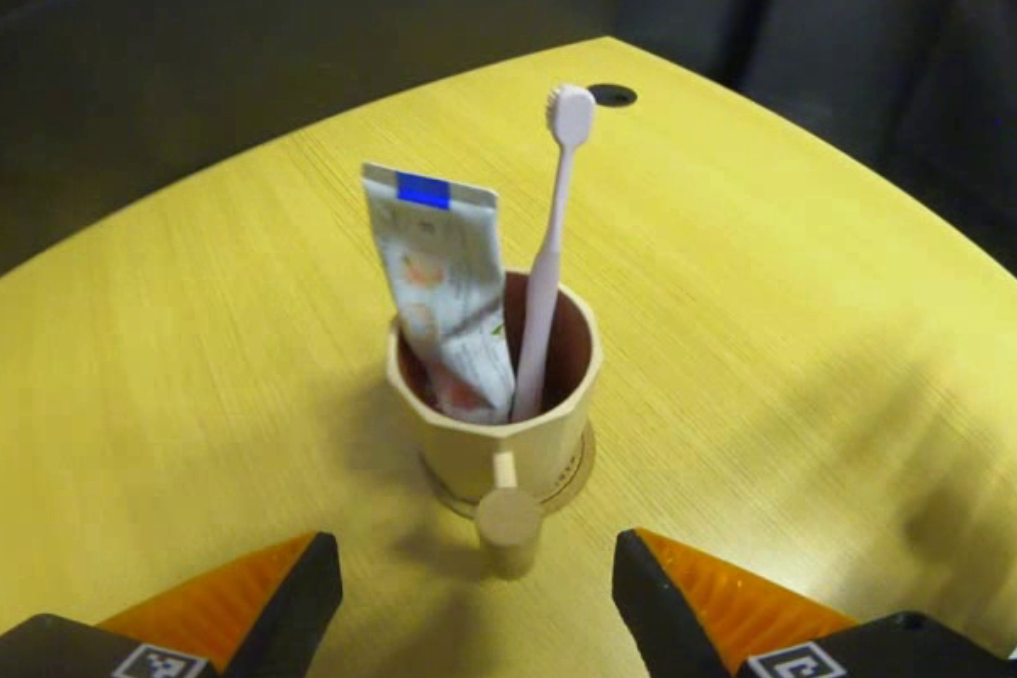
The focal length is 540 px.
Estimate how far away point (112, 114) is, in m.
0.32
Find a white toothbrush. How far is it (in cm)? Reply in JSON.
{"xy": [527, 375], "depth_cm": 20.7}
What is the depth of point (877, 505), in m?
0.22
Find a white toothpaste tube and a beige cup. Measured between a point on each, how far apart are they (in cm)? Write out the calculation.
White toothpaste tube: at (431, 214), depth ≈ 15.6 cm
Beige cup: at (527, 456), depth ≈ 19.1 cm
Offset in the image plane ≈ 9.8 cm
Depth offset = 19.1 - 15.6 = 3.5 cm
Distance = sqrt(offset in the image plane^2 + depth offset^2) = sqrt(9.8^2 + 3.5^2) = 10.4 cm
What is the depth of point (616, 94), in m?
0.50
